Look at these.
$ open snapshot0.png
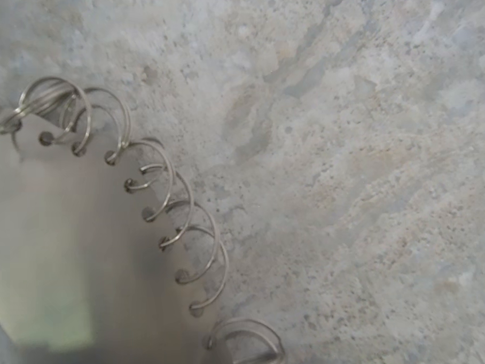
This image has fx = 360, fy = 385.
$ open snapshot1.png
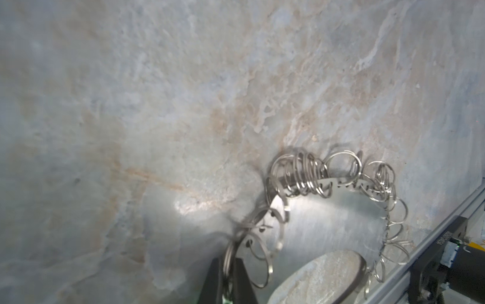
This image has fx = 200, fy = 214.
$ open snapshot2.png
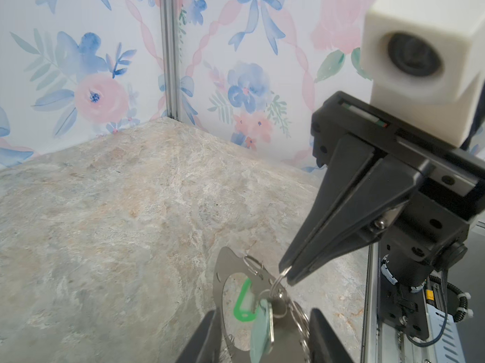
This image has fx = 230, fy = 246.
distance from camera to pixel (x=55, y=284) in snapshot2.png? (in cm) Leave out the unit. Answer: 33.4
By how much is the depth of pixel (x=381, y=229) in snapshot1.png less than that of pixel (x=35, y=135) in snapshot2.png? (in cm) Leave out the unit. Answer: 37.2
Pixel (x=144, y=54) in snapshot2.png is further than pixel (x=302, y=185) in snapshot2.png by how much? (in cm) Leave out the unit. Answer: 13.5
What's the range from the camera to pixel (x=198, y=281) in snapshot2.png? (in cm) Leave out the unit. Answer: 35.1
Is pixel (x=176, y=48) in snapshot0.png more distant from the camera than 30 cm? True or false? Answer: false
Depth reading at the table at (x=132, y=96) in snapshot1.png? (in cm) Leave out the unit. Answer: 6.9
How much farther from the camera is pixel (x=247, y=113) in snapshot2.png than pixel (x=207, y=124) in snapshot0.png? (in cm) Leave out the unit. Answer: 62.0
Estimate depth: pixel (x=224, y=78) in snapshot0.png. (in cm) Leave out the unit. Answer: 12.6
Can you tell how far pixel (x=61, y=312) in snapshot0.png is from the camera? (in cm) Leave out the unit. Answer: 9.6
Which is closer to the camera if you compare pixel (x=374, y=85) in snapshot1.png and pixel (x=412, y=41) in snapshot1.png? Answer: pixel (x=374, y=85) in snapshot1.png
